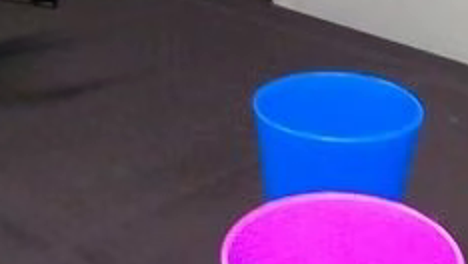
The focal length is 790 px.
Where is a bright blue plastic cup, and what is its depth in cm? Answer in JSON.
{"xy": [373, 113], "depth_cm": 32.5}
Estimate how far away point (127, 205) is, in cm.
38.6
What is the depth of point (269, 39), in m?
0.617
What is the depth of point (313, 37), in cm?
62.0
